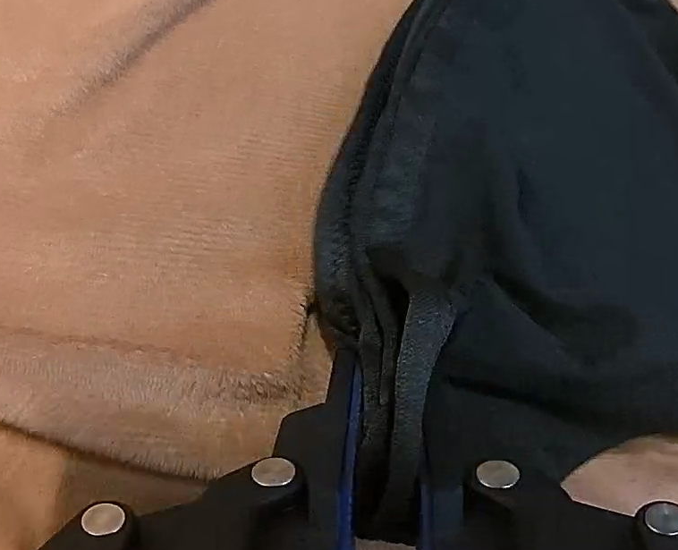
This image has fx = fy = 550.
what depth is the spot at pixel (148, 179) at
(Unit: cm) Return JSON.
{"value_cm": 12.1}
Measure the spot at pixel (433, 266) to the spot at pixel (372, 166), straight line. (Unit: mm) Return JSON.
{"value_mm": 30}
